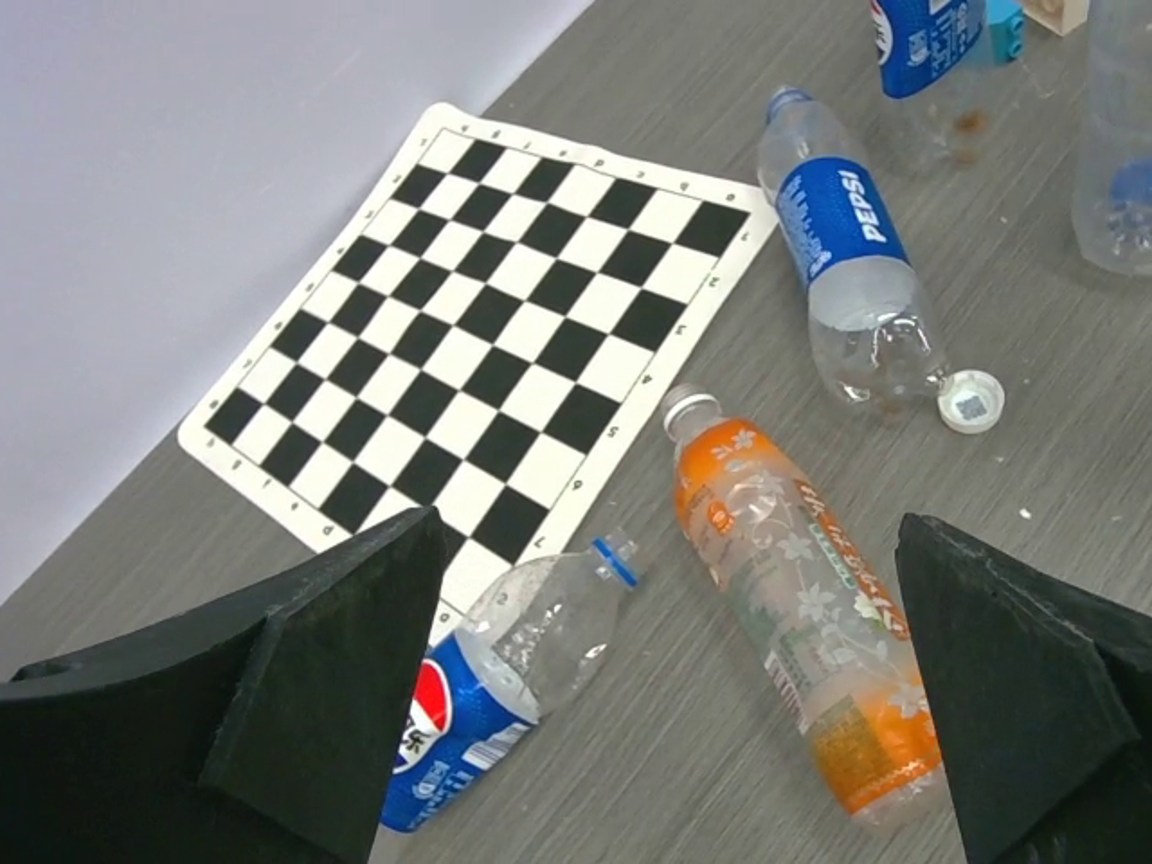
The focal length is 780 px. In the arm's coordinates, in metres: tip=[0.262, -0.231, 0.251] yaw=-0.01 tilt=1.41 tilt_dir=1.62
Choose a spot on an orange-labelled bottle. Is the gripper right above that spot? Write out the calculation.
Orange-labelled bottle: at (818, 611)
Where the gripper would land: (820, 703)
Offset right in the image ≈ 0.003 m
Offset up in the image ≈ 0.035 m
Image right, in the arm's axes = (cos(yaw), sin(yaw)) = (cos(-0.01), sin(-0.01)) = (1.000, -0.010)
Image up, in the arm's axes = (-sin(yaw), cos(yaw)) = (0.010, 1.000)
Move = offset right · image right + offset up · image up = 0.003 · (1.000, -0.010) + 0.035 · (0.010, 1.000) = (0.003, 0.035) m
Goal = tip + move = (0.262, -0.231) + (0.003, 0.035) = (0.265, -0.196) m
Length of the move = √(0.003² + 0.035²) = 0.035 m
Lined up (within 0.02 m)? 0.035 ≥ 0.02, so no
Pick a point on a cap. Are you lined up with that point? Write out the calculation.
Cap: at (971, 404)
Where the gripper would land: (820, 703)
Offset right in the image ≈ 0.080 m
Offset up in the image ≈ 0.146 m
Image right, in the arm's axes = (cos(yaw), sin(yaw)) = (cos(-0.01), sin(-0.01)) = (1.000, -0.010)
Image up, in the arm's axes = (-sin(yaw), cos(yaw)) = (0.010, 1.000)
Move = offset right · image right + offset up · image up = 0.080 · (1.000, -0.010) + 0.146 · (0.010, 1.000) = (0.081, 0.145) m
Goal = tip + move = (0.262, -0.231) + (0.081, 0.145) = (0.343, -0.086) m
Length of the move = √(0.081² + 0.145²) = 0.166 m
Lined up (within 0.02 m)? 0.166 ≥ 0.02, so no
